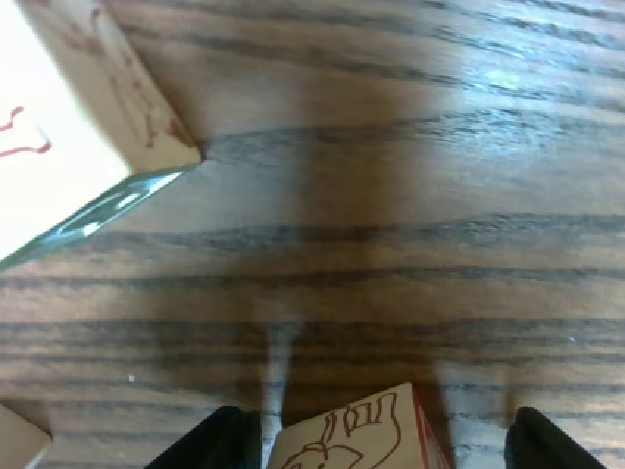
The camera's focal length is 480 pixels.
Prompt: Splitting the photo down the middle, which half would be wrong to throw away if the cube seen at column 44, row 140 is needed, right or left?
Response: Left.

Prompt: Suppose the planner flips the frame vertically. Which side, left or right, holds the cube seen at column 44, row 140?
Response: Left.

